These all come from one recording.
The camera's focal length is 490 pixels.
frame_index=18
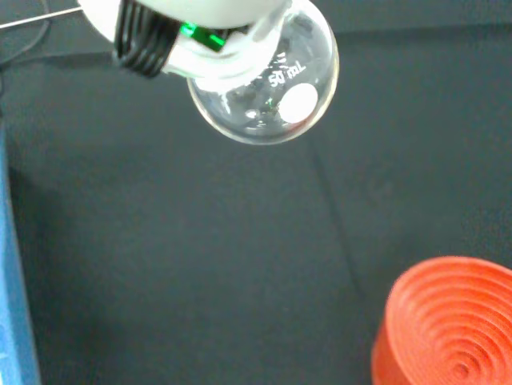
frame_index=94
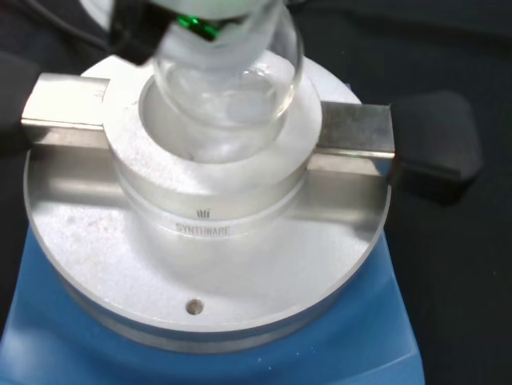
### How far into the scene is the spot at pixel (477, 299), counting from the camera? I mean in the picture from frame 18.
Around 11.0 inches.

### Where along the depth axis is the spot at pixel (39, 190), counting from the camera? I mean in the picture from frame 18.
The camera is 14.5 inches from the spot at pixel (39, 190).

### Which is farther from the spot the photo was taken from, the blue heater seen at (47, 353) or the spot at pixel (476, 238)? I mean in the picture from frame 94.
The spot at pixel (476, 238) is more distant.

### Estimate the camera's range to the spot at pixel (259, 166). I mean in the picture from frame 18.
It's roughly 15.4 inches from the lens.

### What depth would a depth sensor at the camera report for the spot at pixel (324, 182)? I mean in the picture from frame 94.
About 7.5 inches.

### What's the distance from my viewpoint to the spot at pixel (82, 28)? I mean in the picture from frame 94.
Depth: 14.6 inches.

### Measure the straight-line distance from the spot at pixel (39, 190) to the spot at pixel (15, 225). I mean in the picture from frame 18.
Close to 1.3 inches.

